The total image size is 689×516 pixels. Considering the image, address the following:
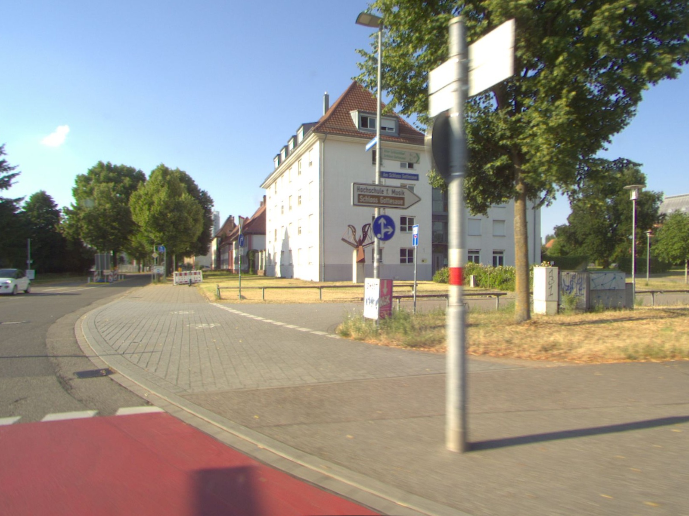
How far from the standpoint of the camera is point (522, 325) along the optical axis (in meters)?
9.76

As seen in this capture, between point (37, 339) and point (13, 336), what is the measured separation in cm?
74

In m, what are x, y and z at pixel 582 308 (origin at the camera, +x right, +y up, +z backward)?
(7.13, -1.47, -12.51)

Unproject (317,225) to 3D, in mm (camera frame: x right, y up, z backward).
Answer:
(-2177, 2529, -34754)

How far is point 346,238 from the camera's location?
115 ft

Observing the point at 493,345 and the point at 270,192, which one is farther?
the point at 270,192

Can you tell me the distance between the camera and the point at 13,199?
153ft

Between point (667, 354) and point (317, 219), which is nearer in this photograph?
point (667, 354)

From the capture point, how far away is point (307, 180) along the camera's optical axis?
37894 millimetres

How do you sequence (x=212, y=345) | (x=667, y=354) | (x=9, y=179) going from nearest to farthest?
(x=667, y=354) → (x=212, y=345) → (x=9, y=179)

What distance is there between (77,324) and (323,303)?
9.13 m

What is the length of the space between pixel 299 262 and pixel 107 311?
26.1 m

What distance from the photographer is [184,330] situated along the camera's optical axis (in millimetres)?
10284

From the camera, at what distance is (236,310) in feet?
49.2

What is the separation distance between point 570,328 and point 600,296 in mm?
4322

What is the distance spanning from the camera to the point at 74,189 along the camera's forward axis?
67.8m

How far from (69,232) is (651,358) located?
64425 millimetres

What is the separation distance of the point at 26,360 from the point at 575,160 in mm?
10599

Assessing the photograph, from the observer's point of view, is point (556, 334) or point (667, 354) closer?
point (667, 354)

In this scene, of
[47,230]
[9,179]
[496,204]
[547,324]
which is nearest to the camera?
[547,324]

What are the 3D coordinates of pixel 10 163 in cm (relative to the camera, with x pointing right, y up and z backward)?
(-3718, 1015, -4776)

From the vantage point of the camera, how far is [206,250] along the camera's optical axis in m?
71.7

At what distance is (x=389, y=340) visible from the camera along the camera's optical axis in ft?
27.7
